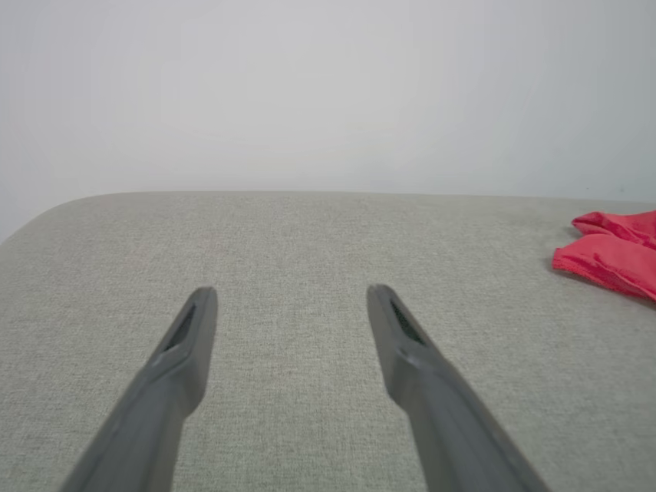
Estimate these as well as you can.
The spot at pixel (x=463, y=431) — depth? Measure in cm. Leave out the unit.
6.4
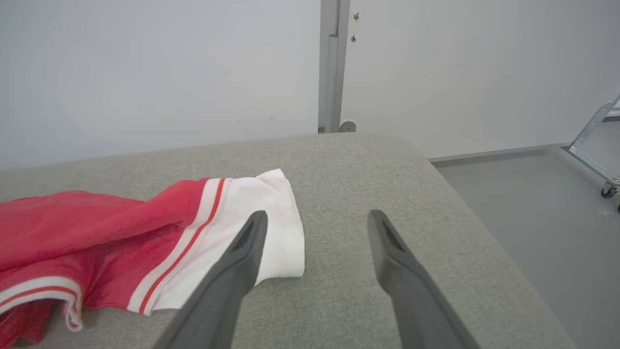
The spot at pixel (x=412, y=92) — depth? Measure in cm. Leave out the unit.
61.1
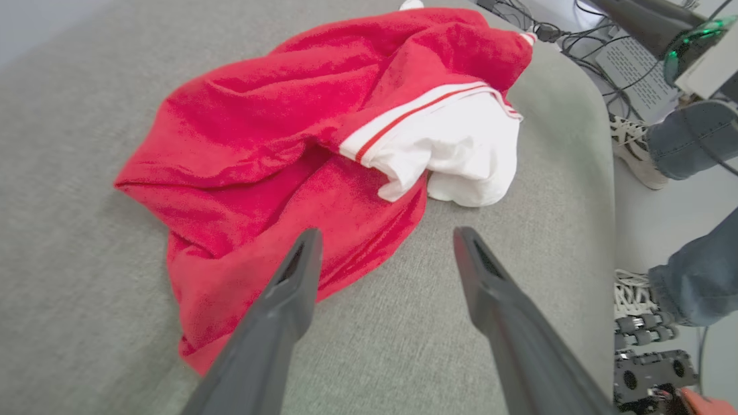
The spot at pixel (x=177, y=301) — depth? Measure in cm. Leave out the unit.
17.8
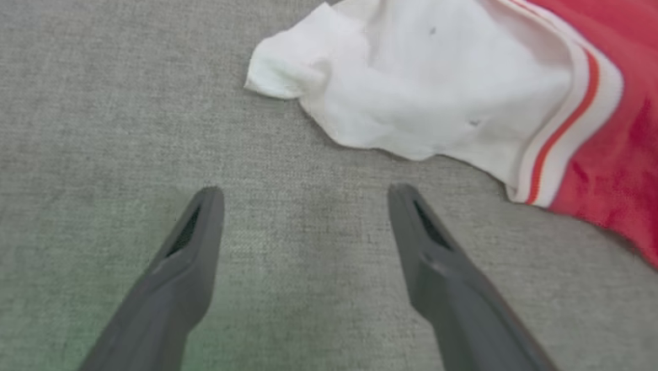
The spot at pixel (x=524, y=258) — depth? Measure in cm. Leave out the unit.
15.3
